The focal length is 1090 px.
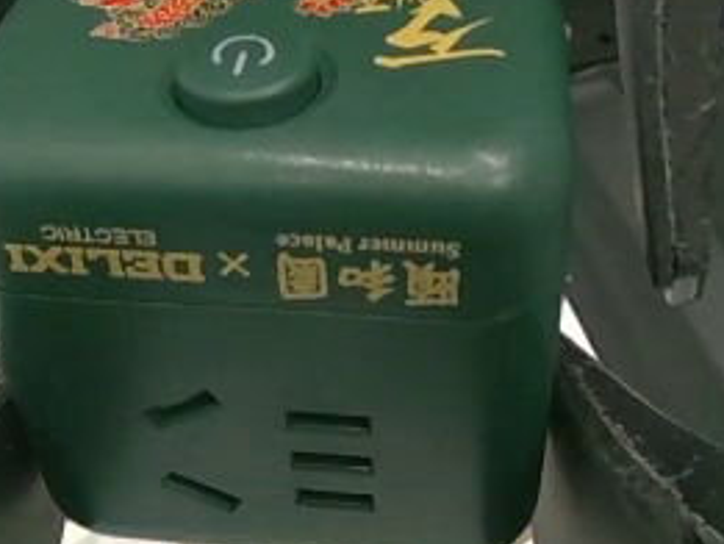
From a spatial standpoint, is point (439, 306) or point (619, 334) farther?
point (619, 334)

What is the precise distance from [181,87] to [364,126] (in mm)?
16

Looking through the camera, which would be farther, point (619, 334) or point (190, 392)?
point (619, 334)

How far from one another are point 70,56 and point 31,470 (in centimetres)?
4.9

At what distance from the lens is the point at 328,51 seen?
0.318ft

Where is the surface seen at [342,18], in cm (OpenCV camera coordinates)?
(-0.2, -2.4, 10.1)

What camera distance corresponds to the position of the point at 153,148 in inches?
3.51

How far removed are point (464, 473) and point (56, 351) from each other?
42 mm

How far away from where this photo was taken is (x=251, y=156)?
0.09 meters

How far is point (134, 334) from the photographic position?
10.1cm

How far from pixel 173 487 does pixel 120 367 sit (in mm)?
19

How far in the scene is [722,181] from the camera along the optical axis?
41.3 centimetres

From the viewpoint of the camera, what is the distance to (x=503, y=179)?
3.42 inches

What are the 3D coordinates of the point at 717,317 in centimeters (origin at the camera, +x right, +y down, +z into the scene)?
(12.3, 1.5, 37.9)

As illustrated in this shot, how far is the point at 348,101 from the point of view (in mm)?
91

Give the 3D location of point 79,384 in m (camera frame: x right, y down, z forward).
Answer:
(-0.028, 0.011, 0.106)

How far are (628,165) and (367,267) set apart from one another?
0.34m

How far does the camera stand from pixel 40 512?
0.13 meters

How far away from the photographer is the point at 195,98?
90 millimetres
